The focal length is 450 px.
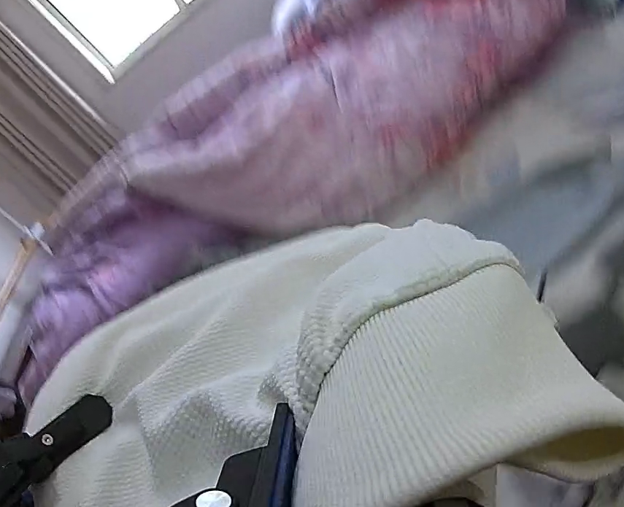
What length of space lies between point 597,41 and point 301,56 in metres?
0.619

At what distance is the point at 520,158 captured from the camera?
22.79 inches

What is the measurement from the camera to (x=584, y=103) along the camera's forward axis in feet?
1.879

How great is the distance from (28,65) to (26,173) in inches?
33.42

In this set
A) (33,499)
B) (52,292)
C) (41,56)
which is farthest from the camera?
(41,56)

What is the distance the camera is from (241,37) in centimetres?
287.6

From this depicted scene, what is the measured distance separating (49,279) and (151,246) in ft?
2.021

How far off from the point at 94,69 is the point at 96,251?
2.350 meters

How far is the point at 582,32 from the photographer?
69.8 cm

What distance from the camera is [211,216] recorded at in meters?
0.839

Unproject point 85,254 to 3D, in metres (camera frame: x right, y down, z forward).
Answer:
(-0.663, -0.012, 1.191)

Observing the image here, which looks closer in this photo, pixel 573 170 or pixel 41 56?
pixel 573 170

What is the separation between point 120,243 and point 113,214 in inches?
5.29

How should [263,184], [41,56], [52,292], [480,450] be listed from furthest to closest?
[41,56]
[52,292]
[263,184]
[480,450]

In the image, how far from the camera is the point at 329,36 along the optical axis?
2.808 feet

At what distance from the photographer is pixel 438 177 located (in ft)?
2.162

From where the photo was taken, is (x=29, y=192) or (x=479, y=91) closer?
(x=479, y=91)

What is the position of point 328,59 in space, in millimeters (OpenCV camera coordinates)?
(30, -398, 852)

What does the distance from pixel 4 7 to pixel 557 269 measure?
12.078 feet

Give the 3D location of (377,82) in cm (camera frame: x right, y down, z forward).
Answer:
(10.7, -29.0, 70.8)

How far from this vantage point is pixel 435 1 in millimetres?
693

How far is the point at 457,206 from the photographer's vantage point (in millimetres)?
591

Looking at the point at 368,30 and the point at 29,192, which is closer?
the point at 368,30
